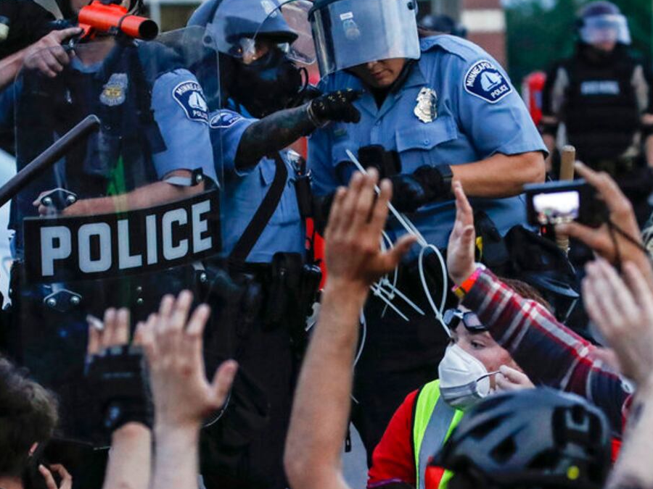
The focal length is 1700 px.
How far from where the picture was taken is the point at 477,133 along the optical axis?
4751 millimetres

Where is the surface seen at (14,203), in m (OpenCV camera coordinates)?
(-0.80, -0.10, 4.31)

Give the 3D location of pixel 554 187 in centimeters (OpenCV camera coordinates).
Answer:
(53, -13, 401)

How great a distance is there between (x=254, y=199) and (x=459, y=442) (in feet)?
6.70

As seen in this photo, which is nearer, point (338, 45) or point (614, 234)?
point (614, 234)

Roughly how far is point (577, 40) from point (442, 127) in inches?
275

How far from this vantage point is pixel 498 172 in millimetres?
4676

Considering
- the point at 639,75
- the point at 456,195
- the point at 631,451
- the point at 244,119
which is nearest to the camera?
the point at 631,451

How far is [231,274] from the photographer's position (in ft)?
14.8

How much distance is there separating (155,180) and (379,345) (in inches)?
34.6

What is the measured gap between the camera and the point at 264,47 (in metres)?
4.92

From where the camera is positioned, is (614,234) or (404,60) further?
(404,60)

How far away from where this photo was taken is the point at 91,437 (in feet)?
13.6

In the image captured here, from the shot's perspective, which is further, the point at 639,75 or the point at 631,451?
the point at 639,75

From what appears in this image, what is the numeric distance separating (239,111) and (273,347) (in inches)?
28.9

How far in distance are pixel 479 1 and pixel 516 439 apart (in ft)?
74.6

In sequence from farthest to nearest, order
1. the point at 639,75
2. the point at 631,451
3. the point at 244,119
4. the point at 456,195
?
1. the point at 639,75
2. the point at 244,119
3. the point at 456,195
4. the point at 631,451

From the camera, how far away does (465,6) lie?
2484 cm

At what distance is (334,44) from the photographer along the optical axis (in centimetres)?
480

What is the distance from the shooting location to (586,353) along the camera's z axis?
12.2ft

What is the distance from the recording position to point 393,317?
15.6 feet

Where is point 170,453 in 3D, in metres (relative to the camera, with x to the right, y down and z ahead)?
(-0.24, 0.32, 2.63)

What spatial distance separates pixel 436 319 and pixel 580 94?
269 inches
